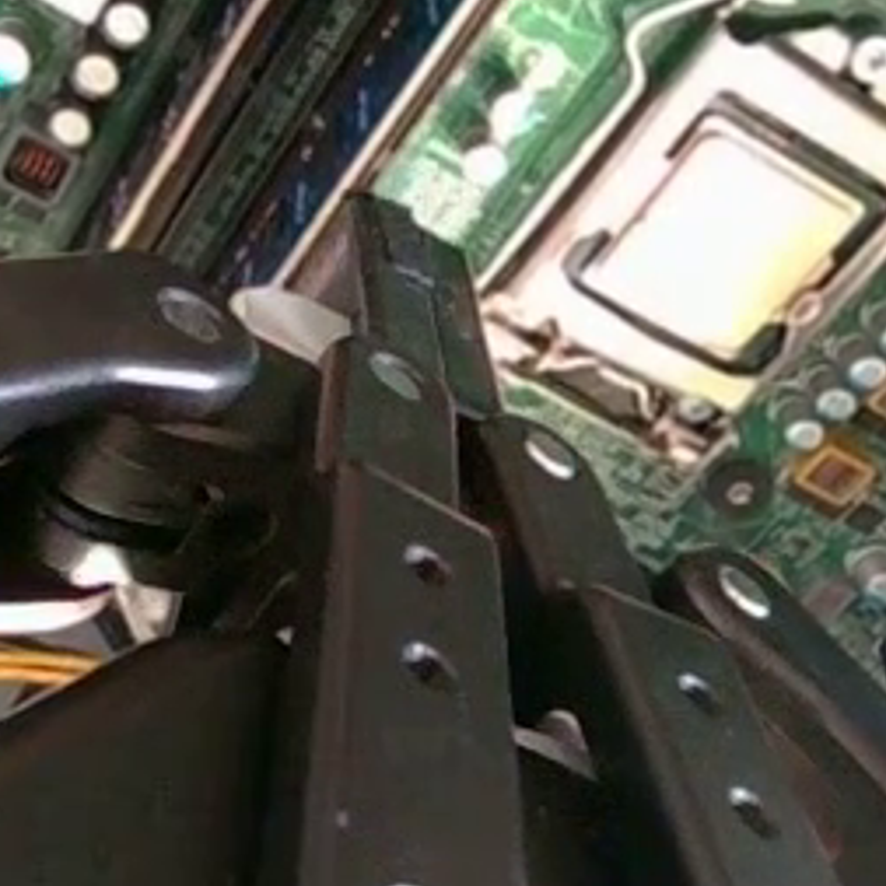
how long is the CPU socket @ [740, 194] actually, not in the image
Give it in inches. No need to be exact. Return JSON. -> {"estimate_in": 3}
Say the depth of the CPU socket @ [740, 194]. Give it in inches. No need to be exact. Return JSON. -> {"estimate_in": 8}
